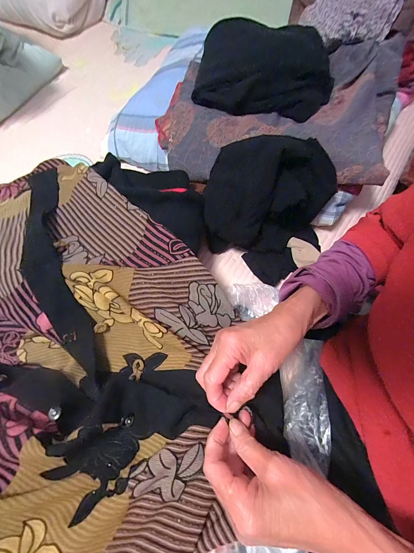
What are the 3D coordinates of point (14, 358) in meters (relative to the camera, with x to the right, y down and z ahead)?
(-0.252, 0.107, 0.320)

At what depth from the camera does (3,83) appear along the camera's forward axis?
56.9 cm

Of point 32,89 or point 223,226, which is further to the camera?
point 32,89

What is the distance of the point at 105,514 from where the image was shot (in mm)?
201

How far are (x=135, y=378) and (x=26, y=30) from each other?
105.2cm

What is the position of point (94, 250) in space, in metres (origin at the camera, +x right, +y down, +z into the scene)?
(-0.141, -0.032, 0.308)

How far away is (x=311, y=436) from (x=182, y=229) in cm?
32.1

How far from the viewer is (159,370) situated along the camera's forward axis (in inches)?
11.38

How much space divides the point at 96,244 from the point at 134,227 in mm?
53

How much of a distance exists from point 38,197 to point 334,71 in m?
0.517

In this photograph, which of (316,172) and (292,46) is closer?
(316,172)

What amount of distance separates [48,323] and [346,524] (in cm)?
33.9

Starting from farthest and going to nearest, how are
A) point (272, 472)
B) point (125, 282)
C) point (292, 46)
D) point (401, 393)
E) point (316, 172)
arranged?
point (292, 46) > point (316, 172) > point (125, 282) > point (401, 393) > point (272, 472)

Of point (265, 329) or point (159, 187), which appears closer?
point (265, 329)

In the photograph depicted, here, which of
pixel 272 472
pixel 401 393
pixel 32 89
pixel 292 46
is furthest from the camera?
pixel 32 89

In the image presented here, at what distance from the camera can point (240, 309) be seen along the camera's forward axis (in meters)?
0.351

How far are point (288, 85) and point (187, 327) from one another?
414 millimetres

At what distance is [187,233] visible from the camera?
1.287 ft

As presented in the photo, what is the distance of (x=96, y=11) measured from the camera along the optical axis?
72.7cm

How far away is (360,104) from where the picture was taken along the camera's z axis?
0.378 m

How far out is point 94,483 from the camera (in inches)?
8.65

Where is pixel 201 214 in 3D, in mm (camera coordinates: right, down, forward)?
(-8, -95, 377)

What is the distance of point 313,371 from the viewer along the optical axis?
1.046 ft
